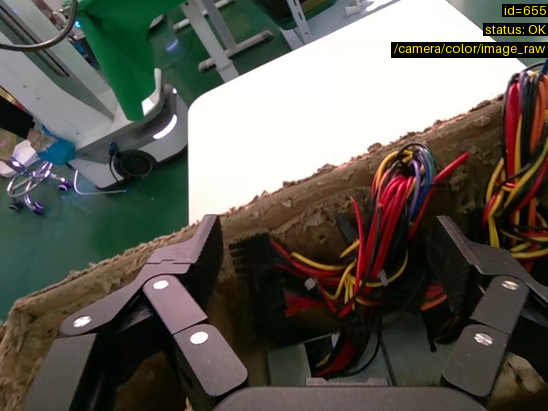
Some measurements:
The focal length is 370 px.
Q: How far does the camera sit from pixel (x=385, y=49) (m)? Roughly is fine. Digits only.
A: 0.72
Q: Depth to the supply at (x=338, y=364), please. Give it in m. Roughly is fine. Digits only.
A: 0.24
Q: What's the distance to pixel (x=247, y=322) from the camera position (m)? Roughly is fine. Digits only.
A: 0.24
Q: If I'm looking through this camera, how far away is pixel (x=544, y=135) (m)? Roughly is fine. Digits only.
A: 0.15
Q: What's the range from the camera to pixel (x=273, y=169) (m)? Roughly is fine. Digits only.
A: 0.64
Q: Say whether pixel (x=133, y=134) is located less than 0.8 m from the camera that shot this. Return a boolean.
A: False
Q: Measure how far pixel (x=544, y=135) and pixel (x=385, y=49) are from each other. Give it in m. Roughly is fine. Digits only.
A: 0.65
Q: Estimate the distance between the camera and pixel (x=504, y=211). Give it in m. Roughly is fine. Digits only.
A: 0.15
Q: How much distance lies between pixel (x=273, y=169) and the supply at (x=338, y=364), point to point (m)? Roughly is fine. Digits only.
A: 0.44
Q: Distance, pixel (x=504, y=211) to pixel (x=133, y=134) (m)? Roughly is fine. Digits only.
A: 1.87
